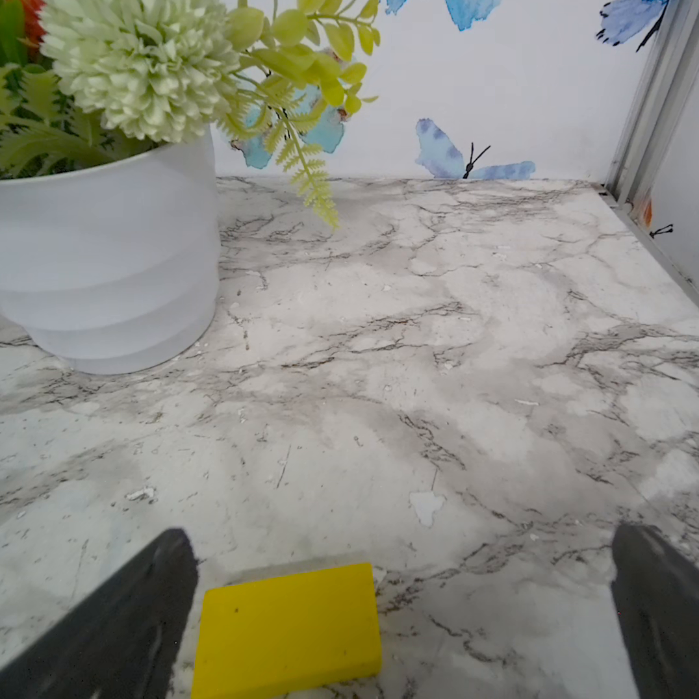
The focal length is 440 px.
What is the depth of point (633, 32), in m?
0.410
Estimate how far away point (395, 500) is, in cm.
19.9
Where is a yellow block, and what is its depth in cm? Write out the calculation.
Position in the image: (289, 632)
Endpoints: (197, 650), (377, 620)
Apparent size = sqrt((377 - 197)**2 + (650 - 620)**2) = 182 px
Real size ~ 6.1 cm
Depth = focal length * real size / apparent size = 440 * 6.1 / 182 = 14.7 cm
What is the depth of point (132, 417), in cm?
22.2
